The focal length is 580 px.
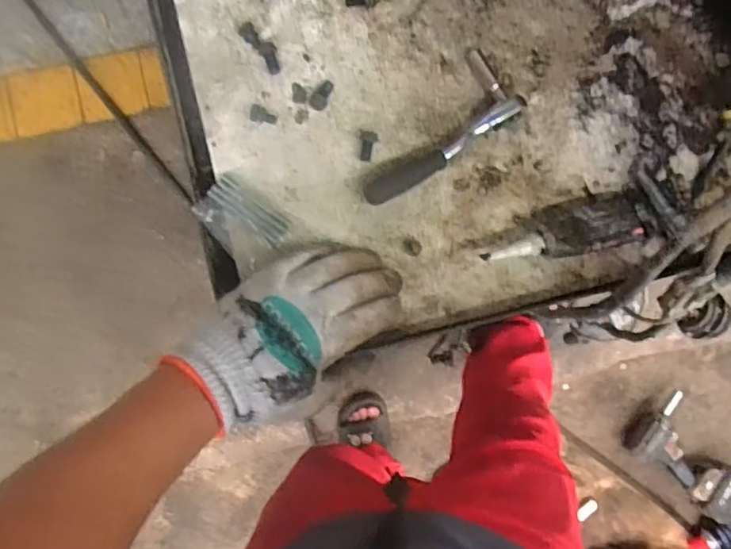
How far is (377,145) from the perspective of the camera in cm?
47.1

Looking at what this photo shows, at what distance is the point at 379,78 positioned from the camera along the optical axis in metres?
0.479

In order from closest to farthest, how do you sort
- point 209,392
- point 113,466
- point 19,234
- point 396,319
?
point 113,466
point 209,392
point 396,319
point 19,234

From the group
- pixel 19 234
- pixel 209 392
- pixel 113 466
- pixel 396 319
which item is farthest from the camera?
pixel 19 234

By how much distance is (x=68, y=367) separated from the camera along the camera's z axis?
1304 millimetres

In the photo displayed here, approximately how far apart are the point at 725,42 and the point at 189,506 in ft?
4.222

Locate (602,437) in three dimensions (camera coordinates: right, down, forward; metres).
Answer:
(0.557, 0.384, 1.359)

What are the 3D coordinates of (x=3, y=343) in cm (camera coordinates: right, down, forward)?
(-78.4, 15.0, 125.0)

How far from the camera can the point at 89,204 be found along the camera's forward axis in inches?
50.86

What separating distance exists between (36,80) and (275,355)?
1.222m

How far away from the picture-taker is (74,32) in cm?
127.9

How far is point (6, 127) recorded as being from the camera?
128.1 cm

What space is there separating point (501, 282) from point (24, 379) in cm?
119.5

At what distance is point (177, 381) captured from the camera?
39.8cm

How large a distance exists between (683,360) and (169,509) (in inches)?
48.82

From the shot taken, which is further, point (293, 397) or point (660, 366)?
point (660, 366)

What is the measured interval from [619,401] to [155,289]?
111.4 centimetres

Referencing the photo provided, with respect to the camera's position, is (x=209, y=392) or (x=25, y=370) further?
(x=25, y=370)

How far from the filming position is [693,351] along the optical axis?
4.515ft

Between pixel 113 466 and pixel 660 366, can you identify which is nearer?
pixel 113 466

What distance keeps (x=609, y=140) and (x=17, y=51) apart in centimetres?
130.5

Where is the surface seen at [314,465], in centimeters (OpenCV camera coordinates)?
(-6.9, 25.6, 77.3)

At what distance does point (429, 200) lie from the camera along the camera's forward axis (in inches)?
18.67
